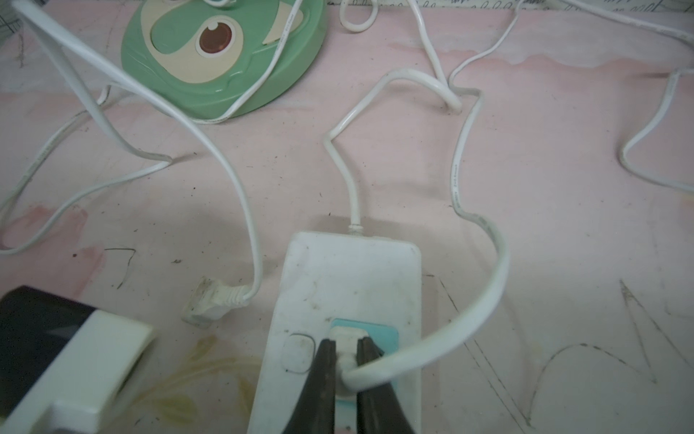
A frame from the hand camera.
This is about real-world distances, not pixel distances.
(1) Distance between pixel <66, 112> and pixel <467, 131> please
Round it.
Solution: 0.39m
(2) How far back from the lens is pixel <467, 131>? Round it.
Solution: 0.20m
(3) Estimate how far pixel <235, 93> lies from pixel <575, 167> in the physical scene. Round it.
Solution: 0.27m
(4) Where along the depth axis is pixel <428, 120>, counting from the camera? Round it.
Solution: 0.20m
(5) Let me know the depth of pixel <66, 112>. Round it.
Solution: 0.25m
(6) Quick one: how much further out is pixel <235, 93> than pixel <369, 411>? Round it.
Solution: 0.14m
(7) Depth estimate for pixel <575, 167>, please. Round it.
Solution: 0.18m
